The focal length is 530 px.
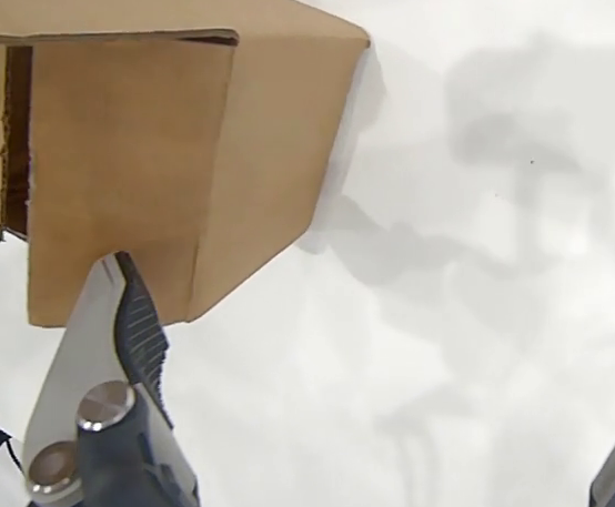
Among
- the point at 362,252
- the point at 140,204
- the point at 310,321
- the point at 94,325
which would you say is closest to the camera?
the point at 94,325

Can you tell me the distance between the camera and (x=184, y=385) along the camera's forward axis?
0.937ft

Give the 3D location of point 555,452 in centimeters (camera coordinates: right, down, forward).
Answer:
(9.9, 8.3, 20.8)

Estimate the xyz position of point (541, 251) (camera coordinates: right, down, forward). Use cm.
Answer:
(8.2, -0.1, 18.1)

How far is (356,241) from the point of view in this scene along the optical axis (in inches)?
8.38

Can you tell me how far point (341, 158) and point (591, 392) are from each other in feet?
0.43

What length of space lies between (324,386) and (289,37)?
161 mm

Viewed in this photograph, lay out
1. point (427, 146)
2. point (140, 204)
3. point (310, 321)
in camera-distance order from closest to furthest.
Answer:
point (140, 204) → point (427, 146) → point (310, 321)

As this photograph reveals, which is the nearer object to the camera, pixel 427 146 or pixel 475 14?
pixel 475 14

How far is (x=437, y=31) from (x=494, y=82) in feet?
0.09

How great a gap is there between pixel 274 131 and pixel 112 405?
3.39 inches

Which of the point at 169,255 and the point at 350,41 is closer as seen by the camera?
the point at 169,255

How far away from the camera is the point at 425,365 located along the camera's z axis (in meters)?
0.22

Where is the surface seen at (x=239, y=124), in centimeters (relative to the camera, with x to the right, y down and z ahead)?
(-1.7, -3.1, 13.2)

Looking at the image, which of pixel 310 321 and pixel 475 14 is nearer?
pixel 475 14

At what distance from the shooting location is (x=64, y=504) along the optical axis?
0.09 metres

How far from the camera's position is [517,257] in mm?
185

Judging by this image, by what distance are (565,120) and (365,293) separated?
104 millimetres

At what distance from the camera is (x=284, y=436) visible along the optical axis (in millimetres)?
269

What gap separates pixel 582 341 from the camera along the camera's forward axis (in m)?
0.18

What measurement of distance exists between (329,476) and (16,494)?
148.7cm

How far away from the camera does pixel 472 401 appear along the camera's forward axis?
0.22 m

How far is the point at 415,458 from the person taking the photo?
24.0cm
